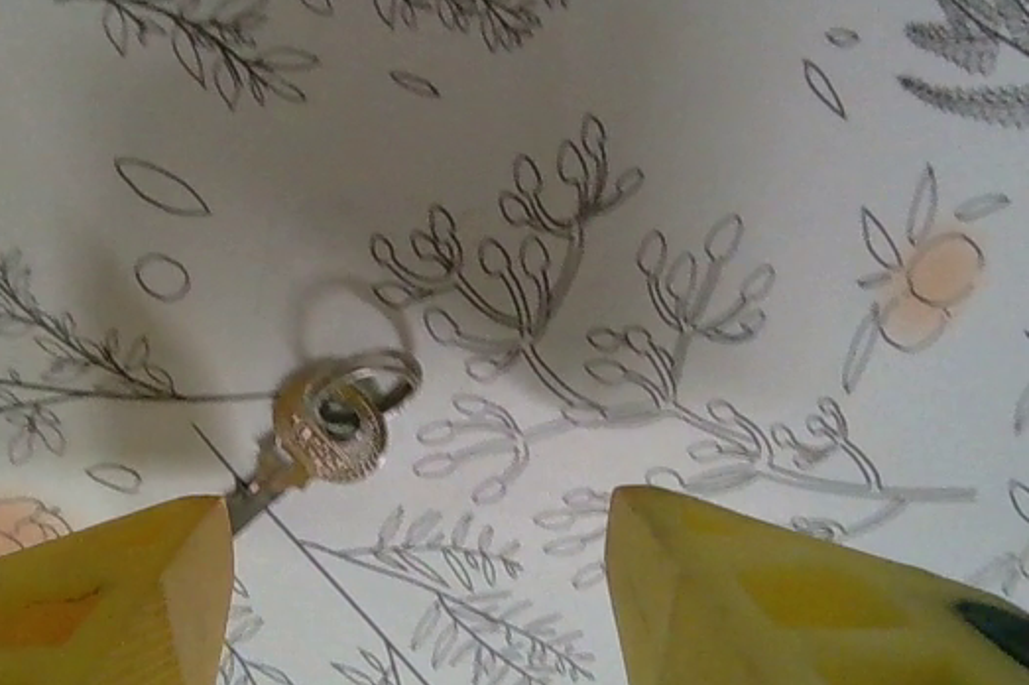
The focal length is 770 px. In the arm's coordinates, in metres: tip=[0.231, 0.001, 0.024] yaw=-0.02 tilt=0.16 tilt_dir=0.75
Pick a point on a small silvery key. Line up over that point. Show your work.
Small silvery key: at (331, 426)
Where the gripper would land: (408, 466)
Gap right in the image: about -0.010 m
Gap up in the image: about 0.008 m
Image right, in the arm's axes = (cos(yaw), sin(yaw)) = (cos(-0.02), sin(-0.02)) = (1.000, -0.020)
Image up, in the arm's axes = (-sin(yaw), cos(yaw)) = (0.020, 1.000)
Move = gap right * image right + gap up * image up = -0.010 * (1.000, -0.020) + 0.008 * (0.020, 1.000) = (-0.010, 0.008) m
Target = tip + move = (0.231, 0.001) + (-0.010, 0.008) = (0.221, 0.009) m
Length of the move = sqrt((-0.010)^2 + 0.008^2) = 0.013 m
Lined up already (within 0.02 m)? 0.013 < 0.02, so yes
